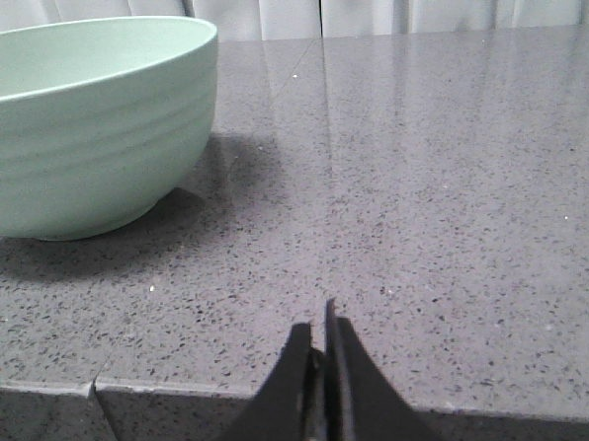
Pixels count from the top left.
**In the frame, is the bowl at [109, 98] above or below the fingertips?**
above

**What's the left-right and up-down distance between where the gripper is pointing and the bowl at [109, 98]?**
left by 9.1 cm, then up by 4.8 cm

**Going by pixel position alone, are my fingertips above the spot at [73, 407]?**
yes

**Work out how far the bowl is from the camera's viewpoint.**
20.8 cm

